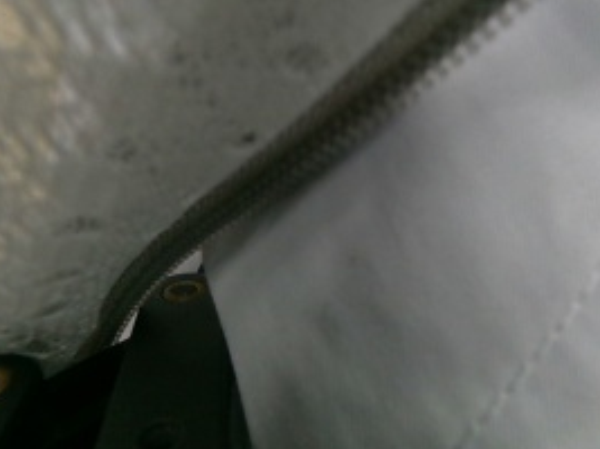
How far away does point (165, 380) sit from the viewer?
0.070 metres

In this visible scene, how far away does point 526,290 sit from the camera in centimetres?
5.3

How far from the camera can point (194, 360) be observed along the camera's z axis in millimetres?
74

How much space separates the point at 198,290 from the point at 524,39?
6.8 centimetres

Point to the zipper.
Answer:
(335, 115)

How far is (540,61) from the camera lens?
0.059 meters

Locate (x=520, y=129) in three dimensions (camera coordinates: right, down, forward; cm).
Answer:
(2.7, -1.2, 5.7)

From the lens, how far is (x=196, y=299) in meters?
0.090

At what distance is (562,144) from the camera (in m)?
0.055

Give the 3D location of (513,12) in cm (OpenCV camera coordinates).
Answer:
(2.8, -2.7, 6.0)

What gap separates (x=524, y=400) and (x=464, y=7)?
49 mm

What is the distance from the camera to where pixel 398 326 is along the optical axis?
0.061 meters

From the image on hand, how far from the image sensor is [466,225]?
5.8 centimetres
